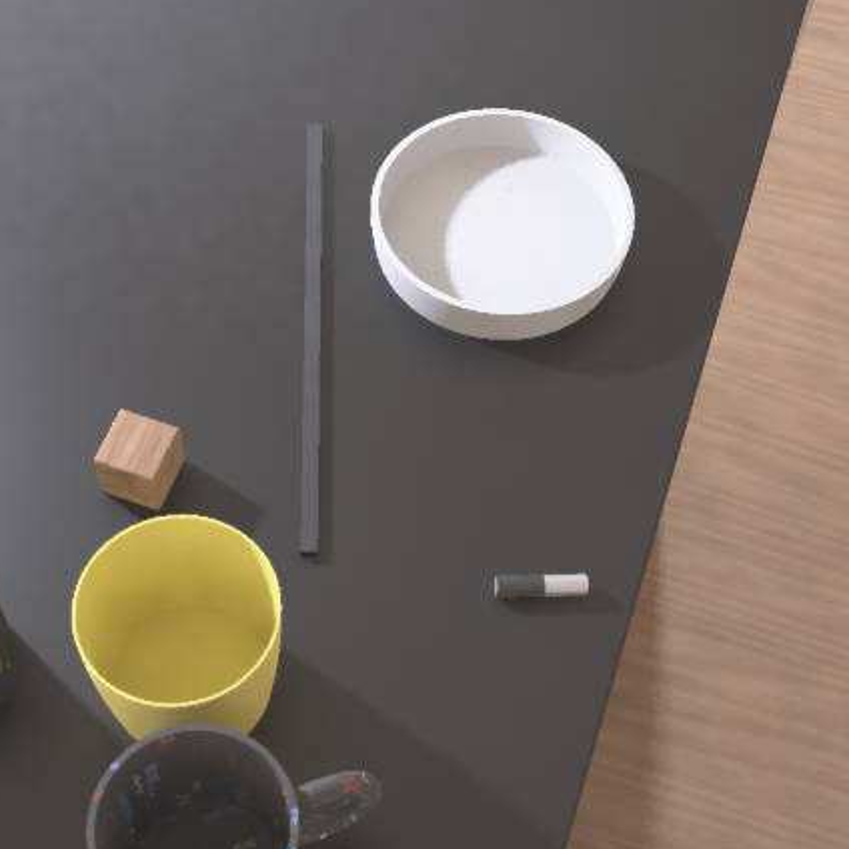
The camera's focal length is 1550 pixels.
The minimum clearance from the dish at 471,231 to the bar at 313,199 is 3 cm.
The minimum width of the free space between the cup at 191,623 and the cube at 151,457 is 5 cm.
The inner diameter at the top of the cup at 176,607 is 9 cm.
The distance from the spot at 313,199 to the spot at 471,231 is 9 cm.
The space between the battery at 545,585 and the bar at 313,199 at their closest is 9 cm.
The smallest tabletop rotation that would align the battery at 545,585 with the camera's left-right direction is 3°.
